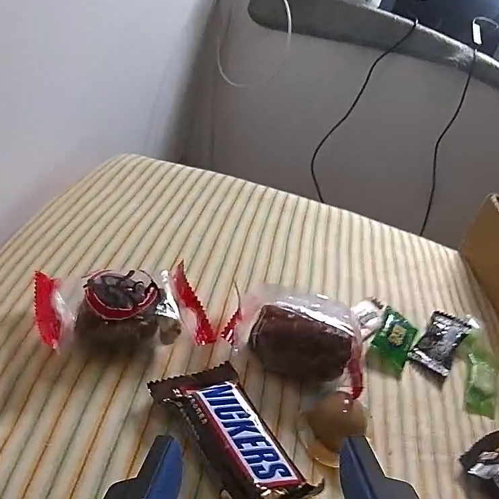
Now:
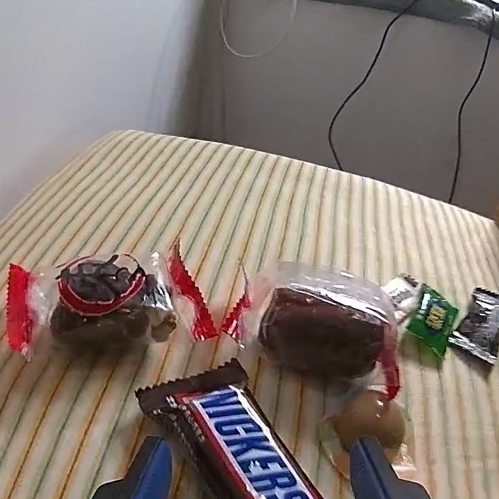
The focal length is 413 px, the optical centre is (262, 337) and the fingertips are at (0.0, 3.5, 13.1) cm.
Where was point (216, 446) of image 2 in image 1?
[216, 427]
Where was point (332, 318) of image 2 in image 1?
[309, 332]
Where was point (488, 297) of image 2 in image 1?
[445, 319]
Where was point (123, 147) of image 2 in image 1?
[127, 171]
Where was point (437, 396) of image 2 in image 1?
[396, 400]
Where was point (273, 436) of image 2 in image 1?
[260, 422]
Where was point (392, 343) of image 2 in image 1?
[357, 353]
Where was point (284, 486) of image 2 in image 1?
[269, 460]
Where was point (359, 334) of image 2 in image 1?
[330, 345]
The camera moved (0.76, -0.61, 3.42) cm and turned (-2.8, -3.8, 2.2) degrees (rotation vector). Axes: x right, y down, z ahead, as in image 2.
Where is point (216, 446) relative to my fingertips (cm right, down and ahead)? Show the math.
Same point in image 1: (216, 427)
Lens distortion: small
Corrected for the turn = (216, 427) rotated by (2.8, 3.8, -2.2) degrees = (247, 407)
Shift in y = 407 - 446 = -39 px
Pixels from centre = 407 - 337 = 70 px
Depth = (focal length * move down - pixels from centre * move ahead) / shift = (413 * (-0.61) - 70 * 3.42) / (-39) = (-251.93 - 239.4) / (-39) = -491.33 / (-39) = 12.6 cm
Right of the camera = (x - centre x) * depth / focal length = (216 - 262) * 12.6 / 413 = -1.4 cm
Down from the camera = (y - centre y) * depth / focal length = (446 - 337) * 12.6 / 413 = 3.3 cm
Offset = (right, down, depth) - fingertips = (-1.4, 3.3, 12.6) - (0.0, 3.5, 13.1) = (-1.4, -0.2, -0.5) cm
Would closing now pinch that exact spot? yes
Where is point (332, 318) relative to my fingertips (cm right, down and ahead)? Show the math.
Same point in image 1: (309, 332)
Lens distortion: small
Corrected for the turn = (309, 332) rotated by (2.8, 3.8, -2.2) degrees = (336, 309)
Shift in y = 309 - 318 = -9 px, too small to triangulate
Depth by eye ~ 15.1 cm
Right of the camera = (x - centre x) * depth / focal length = (332 - 262) * 15.1 / 413 = 2.6 cm
Down from the camera = (y - centre y) * depth / focal length = (318 - 337) * 15.1 / 413 = -0.7 cm
Offset = (right, down, depth) - fingertips = (2.6, -0.7, 15.1) - (0.0, 3.5, 13.1) = (2.6, -4.2, 2.0) cm
Would closing now pinch that exact spot? no
